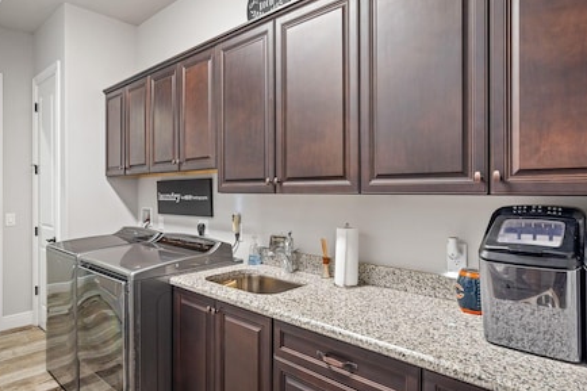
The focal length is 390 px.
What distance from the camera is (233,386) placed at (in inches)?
68.7

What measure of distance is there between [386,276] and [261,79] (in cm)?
118

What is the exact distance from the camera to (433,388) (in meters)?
1.13

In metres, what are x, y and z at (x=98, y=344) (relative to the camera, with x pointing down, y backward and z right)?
(0.88, -2.25, -1.15)

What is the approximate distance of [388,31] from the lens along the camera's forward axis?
1529 mm

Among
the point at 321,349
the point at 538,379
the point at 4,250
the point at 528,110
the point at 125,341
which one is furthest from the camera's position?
the point at 4,250

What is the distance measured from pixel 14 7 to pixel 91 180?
163 cm

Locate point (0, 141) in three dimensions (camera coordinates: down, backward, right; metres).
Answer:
(-0.52, -3.62, -2.81)

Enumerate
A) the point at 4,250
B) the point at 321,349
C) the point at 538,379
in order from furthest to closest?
the point at 4,250
the point at 321,349
the point at 538,379

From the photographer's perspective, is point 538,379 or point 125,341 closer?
point 538,379

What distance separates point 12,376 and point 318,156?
9.34 ft

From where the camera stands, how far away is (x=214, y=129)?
2313mm

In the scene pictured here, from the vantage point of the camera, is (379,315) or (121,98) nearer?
(379,315)

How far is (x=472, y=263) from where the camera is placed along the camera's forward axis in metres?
1.64

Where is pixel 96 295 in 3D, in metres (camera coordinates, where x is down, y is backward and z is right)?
(0.59, -2.24, -1.16)

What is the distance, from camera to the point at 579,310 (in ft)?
3.50

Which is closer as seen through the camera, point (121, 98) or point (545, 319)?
point (545, 319)

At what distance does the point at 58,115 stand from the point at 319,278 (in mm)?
2734

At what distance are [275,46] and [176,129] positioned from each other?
3.33 ft

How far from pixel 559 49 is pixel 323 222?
1340mm

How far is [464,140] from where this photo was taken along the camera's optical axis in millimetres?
1339

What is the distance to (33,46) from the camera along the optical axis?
383cm

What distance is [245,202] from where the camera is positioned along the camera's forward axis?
8.69 feet
